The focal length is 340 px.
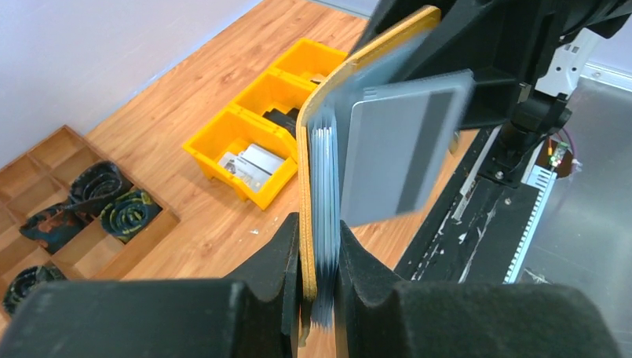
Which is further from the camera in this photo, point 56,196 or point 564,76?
point 56,196

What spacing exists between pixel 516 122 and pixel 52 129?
0.885m

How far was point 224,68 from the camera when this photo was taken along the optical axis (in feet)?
2.727

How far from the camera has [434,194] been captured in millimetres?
593

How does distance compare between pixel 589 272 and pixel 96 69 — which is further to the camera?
pixel 96 69

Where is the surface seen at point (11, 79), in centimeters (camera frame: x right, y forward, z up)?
(-54.2, 60.9, 17.7)

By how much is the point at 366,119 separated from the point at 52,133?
2.592 feet

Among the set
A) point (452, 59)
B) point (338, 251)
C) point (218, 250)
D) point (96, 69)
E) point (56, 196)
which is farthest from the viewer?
point (96, 69)

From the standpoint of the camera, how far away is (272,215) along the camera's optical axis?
596 mm

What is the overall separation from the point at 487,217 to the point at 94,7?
826mm

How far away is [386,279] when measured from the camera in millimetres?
82

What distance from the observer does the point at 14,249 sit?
0.568 metres

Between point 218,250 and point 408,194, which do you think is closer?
point 408,194

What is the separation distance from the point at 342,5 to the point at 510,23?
0.942 meters

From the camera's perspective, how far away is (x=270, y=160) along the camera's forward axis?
642 millimetres

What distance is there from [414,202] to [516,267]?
0.414m

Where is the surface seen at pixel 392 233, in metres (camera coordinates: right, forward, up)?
(0.128, 0.559, -0.090)

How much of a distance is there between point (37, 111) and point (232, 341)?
2.737 ft

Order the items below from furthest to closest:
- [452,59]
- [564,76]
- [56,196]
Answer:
1. [56,196]
2. [564,76]
3. [452,59]

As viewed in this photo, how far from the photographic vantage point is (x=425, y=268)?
52.2 centimetres

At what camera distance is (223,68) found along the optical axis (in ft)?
2.729

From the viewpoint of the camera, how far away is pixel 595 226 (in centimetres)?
53.0

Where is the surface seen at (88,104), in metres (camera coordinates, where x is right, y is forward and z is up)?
(-0.490, 0.732, 0.161)
